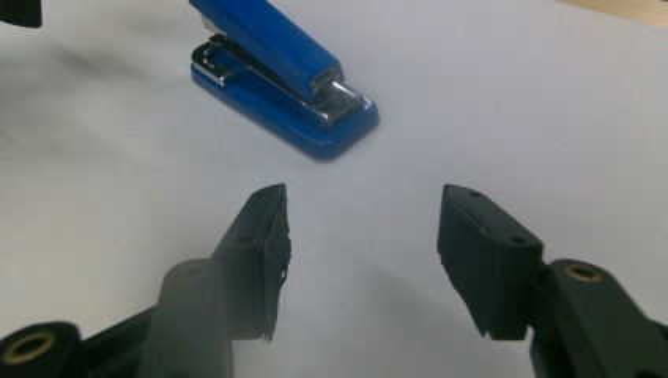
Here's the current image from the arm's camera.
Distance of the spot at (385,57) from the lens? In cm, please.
23.6 cm

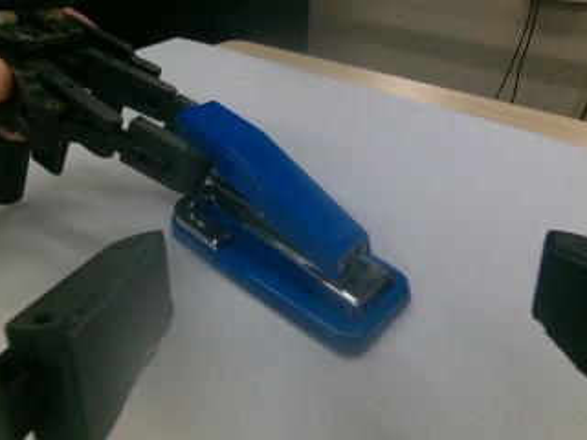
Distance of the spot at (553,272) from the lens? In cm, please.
8.1 cm

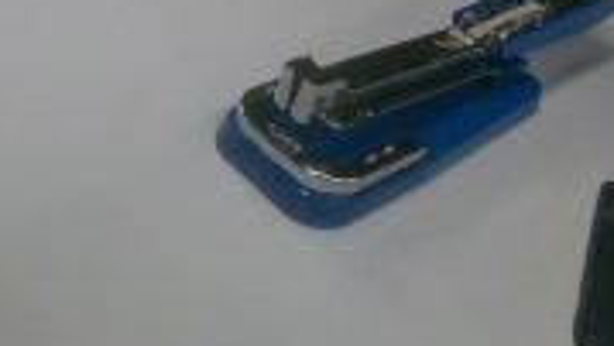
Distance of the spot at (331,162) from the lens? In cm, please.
23.8 cm

